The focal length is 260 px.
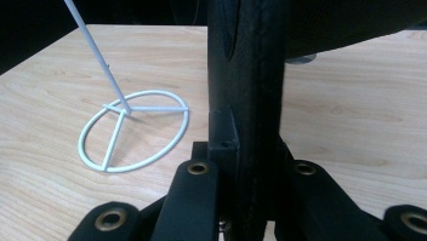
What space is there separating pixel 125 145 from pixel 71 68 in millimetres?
276

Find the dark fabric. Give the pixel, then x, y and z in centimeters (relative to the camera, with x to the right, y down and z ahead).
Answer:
(250, 111), at (0.8, -0.2, 5.7)

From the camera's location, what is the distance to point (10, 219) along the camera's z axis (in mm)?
256

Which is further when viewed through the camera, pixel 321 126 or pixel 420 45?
pixel 420 45

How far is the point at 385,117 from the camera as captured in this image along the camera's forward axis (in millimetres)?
266

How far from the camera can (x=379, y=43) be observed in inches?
14.40

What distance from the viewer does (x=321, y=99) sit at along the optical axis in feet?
0.990

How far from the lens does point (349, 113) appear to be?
0.279 metres

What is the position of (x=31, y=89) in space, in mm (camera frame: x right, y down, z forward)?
(-319, -53, 452)

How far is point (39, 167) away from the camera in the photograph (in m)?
0.303

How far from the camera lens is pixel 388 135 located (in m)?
0.249

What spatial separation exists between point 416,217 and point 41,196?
1.024 feet

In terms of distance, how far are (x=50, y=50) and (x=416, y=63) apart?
0.667 metres

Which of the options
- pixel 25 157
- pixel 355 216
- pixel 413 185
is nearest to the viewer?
pixel 355 216

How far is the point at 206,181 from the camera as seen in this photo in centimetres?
6.9

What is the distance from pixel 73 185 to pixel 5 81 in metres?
0.368

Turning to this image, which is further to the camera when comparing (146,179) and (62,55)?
(62,55)

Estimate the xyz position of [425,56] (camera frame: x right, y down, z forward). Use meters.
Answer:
(0.263, -0.080, 0.328)
